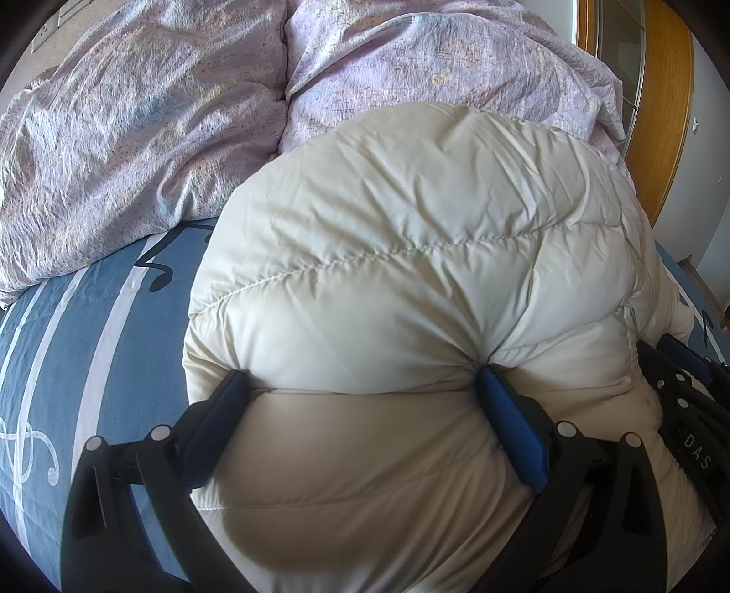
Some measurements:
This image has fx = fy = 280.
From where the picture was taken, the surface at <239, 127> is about 22.2 cm away.
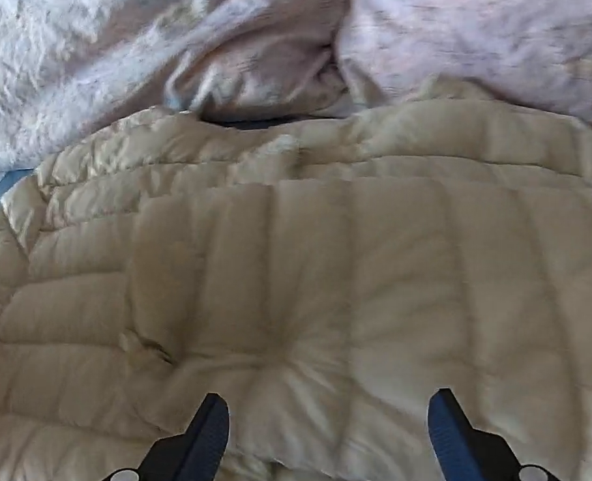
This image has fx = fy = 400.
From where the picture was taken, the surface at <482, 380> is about 14.0 cm away.
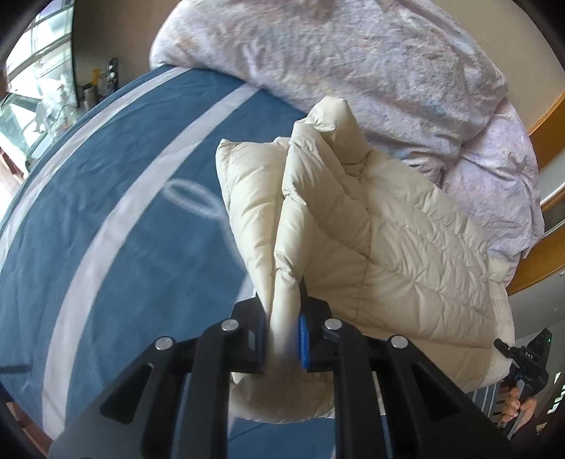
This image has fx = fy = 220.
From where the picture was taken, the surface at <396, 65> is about 23.0 cm away.
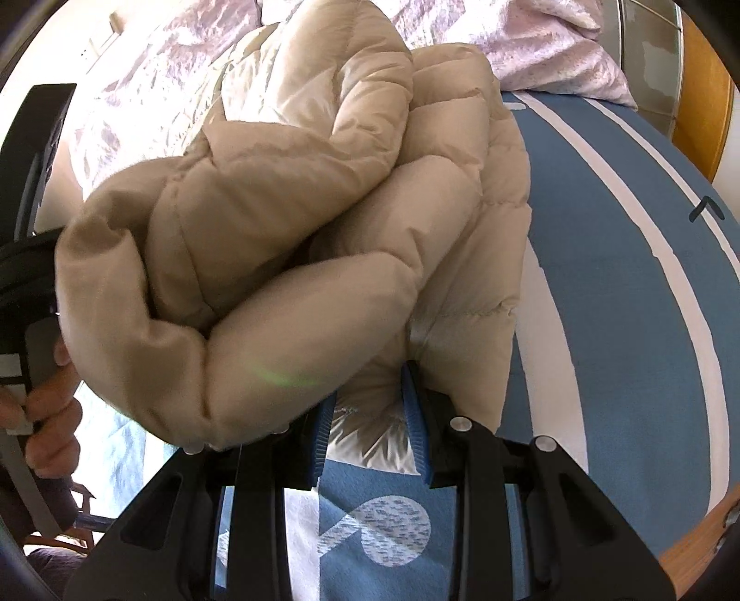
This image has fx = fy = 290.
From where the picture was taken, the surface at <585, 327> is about 11.3 cm away.
